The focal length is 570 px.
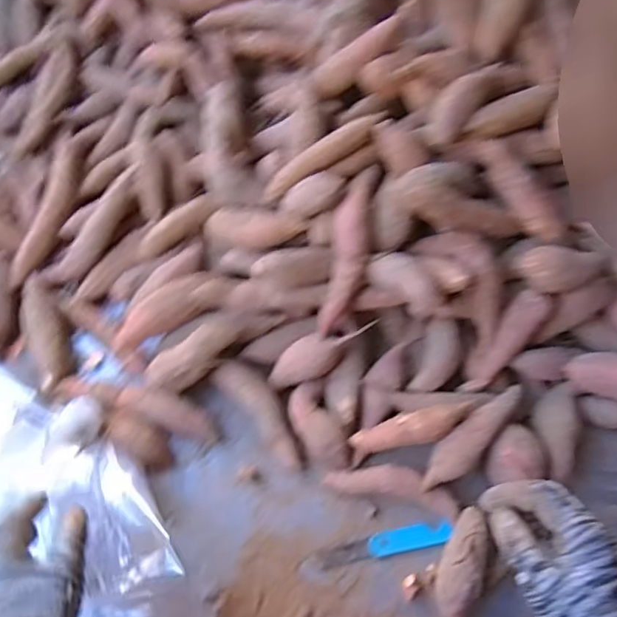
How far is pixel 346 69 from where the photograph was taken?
0.558 m

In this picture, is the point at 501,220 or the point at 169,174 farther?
the point at 169,174

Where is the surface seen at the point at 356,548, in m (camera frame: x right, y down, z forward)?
(0.044, 0.221, 0.519)

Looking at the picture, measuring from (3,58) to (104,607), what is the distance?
67.9 cm

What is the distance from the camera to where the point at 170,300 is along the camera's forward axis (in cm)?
58.2

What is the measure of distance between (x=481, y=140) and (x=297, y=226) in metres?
0.193

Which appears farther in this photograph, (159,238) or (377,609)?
(159,238)

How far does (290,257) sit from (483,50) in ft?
0.916

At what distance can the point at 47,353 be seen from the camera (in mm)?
597

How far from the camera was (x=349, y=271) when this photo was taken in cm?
53.7

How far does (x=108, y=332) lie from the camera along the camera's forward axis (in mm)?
618

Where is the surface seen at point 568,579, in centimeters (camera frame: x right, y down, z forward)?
(16.9, 17.6, 36.2)

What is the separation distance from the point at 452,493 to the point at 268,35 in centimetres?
54.3

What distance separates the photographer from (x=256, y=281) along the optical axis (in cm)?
56.3

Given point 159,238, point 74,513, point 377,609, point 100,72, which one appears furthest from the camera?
point 100,72

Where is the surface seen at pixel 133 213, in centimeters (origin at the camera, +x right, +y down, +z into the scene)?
(-19.5, -10.5, 64.8)

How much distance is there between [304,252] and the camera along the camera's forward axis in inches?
21.91

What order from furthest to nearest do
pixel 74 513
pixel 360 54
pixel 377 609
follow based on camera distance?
pixel 360 54 > pixel 377 609 > pixel 74 513

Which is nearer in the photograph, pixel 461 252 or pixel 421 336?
pixel 461 252

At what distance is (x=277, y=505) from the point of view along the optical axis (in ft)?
1.761

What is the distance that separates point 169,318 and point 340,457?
22.0cm

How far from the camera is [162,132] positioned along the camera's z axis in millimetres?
689

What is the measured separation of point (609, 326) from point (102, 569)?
533 mm
